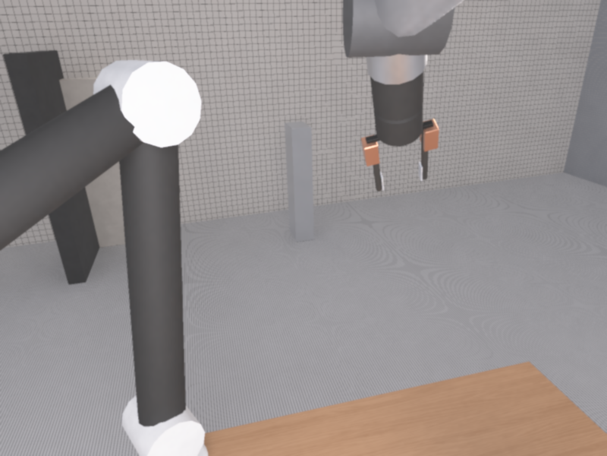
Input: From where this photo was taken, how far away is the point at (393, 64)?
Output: 49 cm.
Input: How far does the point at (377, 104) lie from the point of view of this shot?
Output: 56 cm.
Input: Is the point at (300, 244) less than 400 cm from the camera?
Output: Yep.
